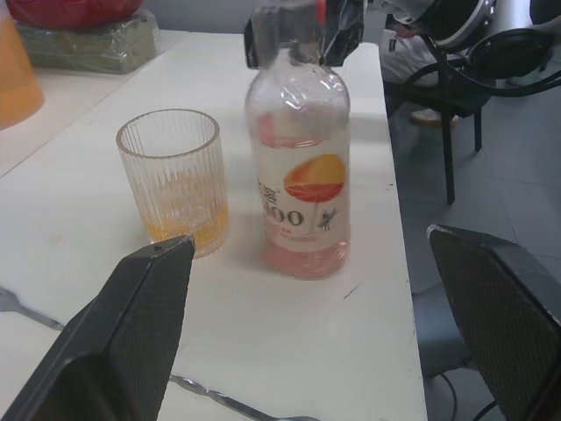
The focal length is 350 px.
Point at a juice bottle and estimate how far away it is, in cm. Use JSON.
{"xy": [296, 101], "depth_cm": 18.2}
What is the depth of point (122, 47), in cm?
50.1
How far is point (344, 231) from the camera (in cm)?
24.6
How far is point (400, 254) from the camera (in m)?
0.273
